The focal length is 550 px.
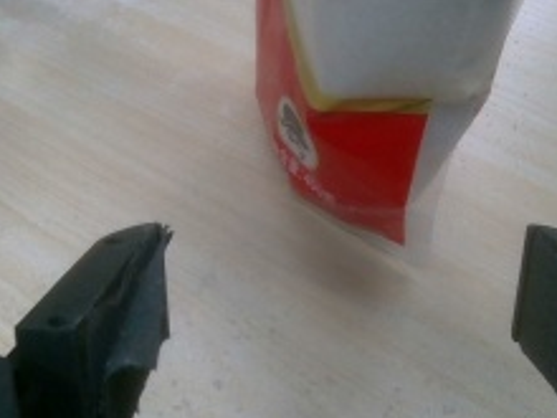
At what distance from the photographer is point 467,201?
0.644 feet

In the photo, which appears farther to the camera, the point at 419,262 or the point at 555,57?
the point at 555,57

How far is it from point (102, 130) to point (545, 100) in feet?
0.61

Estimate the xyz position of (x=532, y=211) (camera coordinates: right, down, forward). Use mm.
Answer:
(91, 1, 195)

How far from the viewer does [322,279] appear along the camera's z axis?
0.17m

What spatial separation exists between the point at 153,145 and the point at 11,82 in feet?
0.23

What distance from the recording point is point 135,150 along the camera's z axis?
206 mm

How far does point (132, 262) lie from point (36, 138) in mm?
161

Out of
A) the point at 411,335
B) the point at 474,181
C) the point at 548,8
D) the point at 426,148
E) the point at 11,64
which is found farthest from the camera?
the point at 548,8

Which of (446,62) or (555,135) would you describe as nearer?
(446,62)

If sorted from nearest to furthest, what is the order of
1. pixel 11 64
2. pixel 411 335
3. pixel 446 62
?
pixel 446 62 < pixel 411 335 < pixel 11 64

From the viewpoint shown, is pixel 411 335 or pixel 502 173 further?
pixel 502 173

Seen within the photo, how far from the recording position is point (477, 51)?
113 millimetres

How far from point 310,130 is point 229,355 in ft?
0.22

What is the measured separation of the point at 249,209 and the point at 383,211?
0.05 metres

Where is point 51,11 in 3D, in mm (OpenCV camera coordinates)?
(-107, -93, 263)

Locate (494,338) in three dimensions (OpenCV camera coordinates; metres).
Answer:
(0.065, 0.039, 0.163)

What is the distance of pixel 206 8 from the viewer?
0.27 metres

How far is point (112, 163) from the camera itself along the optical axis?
0.20 m

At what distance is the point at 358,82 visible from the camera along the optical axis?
12.8cm

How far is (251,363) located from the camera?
0.15 metres

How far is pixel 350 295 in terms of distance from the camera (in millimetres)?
171
